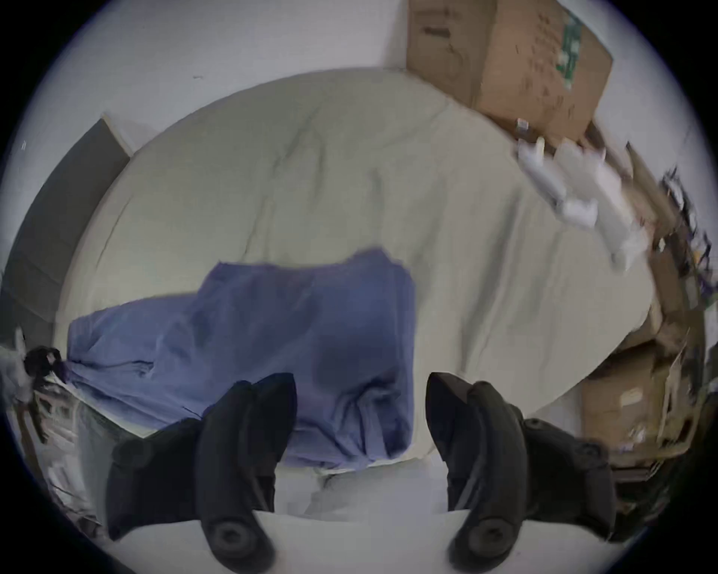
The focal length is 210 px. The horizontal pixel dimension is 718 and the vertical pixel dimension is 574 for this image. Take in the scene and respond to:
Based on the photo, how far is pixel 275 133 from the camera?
0.31 metres

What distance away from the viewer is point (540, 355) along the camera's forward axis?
162 mm

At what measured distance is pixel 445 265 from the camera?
200mm

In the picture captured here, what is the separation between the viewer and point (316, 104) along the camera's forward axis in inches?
14.14

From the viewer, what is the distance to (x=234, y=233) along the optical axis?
0.720ft

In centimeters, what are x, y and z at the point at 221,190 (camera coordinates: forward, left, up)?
(25.3, 20.5, 14.5)

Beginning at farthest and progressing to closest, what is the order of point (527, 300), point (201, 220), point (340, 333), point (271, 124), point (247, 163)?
point (271, 124), point (247, 163), point (201, 220), point (527, 300), point (340, 333)

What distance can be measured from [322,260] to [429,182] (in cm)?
17.4

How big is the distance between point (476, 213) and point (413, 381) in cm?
20.8

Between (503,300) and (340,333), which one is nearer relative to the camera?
(340,333)

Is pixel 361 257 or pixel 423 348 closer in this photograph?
pixel 423 348

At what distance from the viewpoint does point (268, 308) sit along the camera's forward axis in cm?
21.2

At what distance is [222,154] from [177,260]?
235mm

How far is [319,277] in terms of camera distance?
8.27 inches

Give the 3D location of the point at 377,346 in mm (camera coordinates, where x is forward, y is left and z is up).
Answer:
(158, -14, -45)

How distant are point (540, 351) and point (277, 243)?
305 millimetres

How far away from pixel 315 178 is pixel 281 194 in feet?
0.16

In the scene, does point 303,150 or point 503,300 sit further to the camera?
point 303,150

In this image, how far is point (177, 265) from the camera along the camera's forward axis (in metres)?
0.21

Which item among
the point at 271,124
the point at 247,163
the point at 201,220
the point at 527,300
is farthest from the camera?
the point at 271,124

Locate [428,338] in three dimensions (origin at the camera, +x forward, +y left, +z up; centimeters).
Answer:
(17.4, -6.0, -4.4)

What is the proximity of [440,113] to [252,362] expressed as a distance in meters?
0.56

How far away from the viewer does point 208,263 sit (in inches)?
8.09
